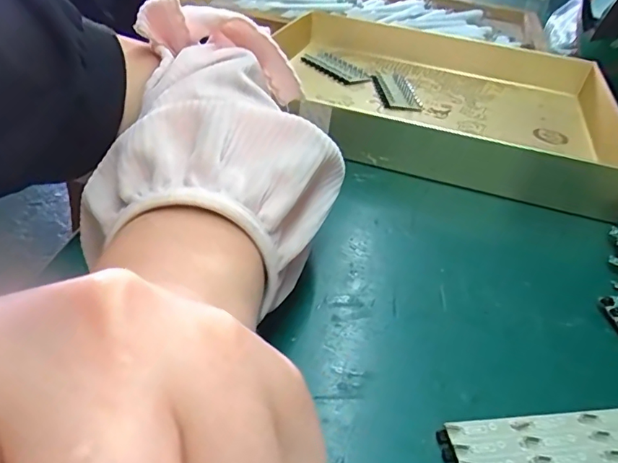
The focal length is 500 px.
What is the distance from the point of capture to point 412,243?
319mm

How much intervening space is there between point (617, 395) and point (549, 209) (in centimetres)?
16.5

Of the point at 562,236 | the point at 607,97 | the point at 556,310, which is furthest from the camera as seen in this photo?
the point at 607,97

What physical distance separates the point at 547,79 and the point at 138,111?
0.470 metres

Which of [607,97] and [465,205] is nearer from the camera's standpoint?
[465,205]

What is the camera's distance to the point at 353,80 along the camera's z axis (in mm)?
515

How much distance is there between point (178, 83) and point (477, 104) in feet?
1.166

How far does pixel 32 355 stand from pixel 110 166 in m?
0.164

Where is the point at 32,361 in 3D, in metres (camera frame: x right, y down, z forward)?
(-0.038, 0.018, 0.068)

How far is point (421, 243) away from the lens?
320 millimetres

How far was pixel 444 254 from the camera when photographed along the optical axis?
31.5cm

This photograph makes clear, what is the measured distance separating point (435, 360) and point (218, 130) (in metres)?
0.148

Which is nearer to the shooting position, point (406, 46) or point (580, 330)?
point (580, 330)

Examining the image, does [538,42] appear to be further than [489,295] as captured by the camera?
Yes

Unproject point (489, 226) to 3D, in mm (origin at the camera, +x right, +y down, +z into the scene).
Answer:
(125, -3, 344)

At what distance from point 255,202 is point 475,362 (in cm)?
13.6

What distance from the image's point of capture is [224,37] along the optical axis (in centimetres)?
29.3

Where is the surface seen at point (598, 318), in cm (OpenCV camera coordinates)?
(16.3, 4.9, 27.8)

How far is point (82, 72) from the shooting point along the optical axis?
0.759 feet

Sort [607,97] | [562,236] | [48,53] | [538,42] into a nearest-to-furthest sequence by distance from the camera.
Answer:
[48,53], [562,236], [607,97], [538,42]

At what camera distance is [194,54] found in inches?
10.52

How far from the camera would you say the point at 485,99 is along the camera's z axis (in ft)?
1.690

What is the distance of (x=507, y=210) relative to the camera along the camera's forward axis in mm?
363
